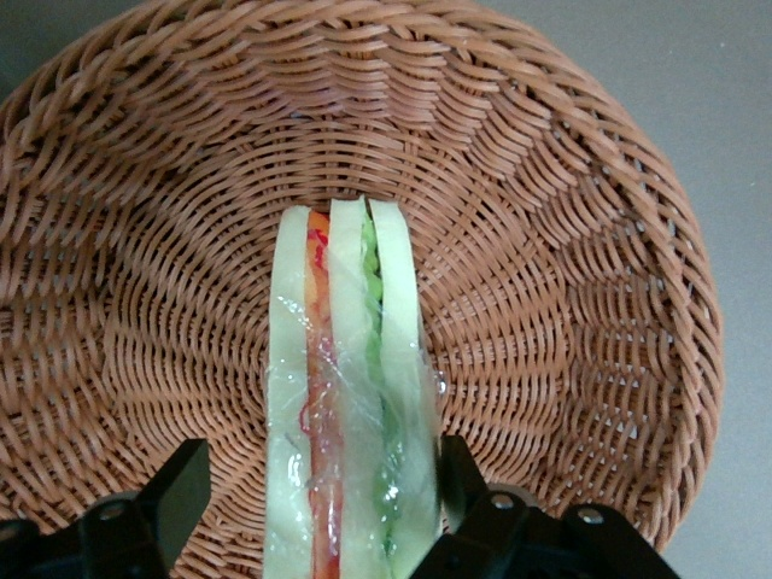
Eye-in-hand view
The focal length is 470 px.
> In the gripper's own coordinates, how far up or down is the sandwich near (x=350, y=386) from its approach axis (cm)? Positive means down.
-2.8
